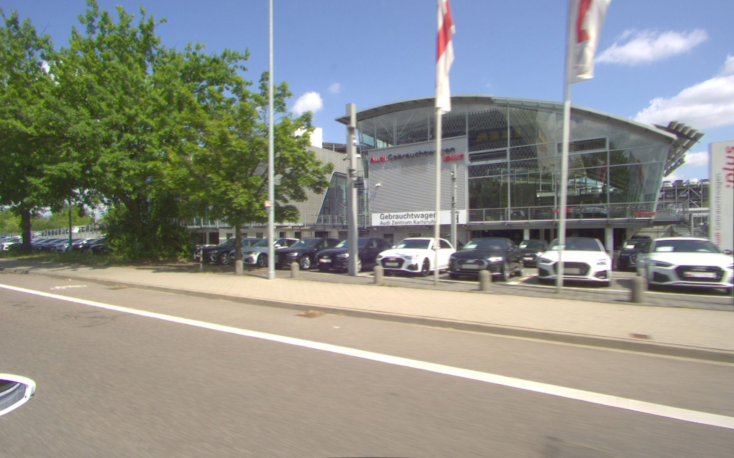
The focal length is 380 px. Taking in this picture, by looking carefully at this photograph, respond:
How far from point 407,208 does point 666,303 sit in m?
24.0

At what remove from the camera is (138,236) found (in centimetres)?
1977

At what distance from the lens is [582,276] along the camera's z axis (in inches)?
396

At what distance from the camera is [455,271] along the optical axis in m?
11.7

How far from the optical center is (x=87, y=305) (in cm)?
853

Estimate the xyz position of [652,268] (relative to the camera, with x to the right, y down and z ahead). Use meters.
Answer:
(7.27, 0.80, 9.56)

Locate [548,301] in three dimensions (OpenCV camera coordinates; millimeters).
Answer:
(3650, 1269, 7557)

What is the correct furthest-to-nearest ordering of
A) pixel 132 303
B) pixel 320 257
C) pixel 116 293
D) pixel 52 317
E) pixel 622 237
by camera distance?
pixel 622 237, pixel 320 257, pixel 116 293, pixel 132 303, pixel 52 317

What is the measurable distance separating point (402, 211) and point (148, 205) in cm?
1828

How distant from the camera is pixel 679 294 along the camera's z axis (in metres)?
8.97

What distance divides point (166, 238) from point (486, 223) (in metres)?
20.5

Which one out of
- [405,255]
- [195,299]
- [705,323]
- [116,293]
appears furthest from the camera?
[405,255]

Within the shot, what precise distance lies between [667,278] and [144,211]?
22.8 m

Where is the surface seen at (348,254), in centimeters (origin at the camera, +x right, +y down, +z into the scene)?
(-69, 63, 1357)

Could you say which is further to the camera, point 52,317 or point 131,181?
point 131,181

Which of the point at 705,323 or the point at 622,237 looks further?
the point at 622,237

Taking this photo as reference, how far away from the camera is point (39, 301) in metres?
8.95

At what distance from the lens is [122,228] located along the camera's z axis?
64.5 ft

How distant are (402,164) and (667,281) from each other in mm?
23506

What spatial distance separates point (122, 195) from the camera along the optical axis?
19720 mm

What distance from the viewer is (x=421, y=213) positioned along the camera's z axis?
1145 inches

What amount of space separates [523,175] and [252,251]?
751 inches

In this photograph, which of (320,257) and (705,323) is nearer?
(705,323)
